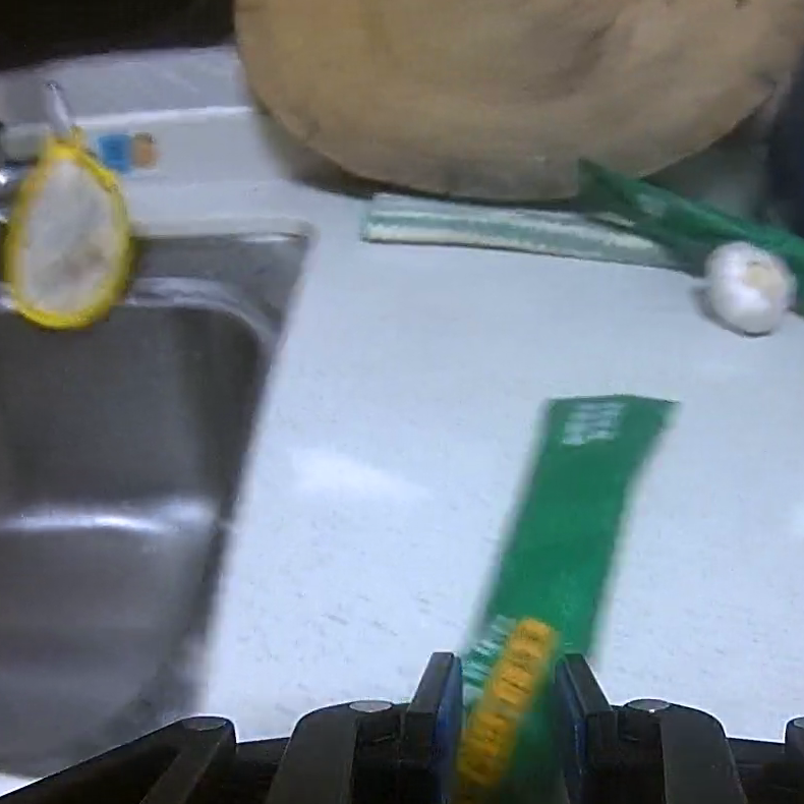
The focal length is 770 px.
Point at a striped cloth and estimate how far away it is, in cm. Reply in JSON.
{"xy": [500, 224], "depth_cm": 46.5}
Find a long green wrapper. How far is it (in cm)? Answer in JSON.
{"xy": [571, 509], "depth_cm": 25.6}
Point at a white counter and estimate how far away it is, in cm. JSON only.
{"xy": [347, 448], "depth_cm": 31.1}
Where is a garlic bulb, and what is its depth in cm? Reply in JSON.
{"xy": [749, 285], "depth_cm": 40.0}
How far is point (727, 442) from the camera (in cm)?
34.2
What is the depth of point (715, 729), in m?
0.10
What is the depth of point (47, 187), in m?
0.40
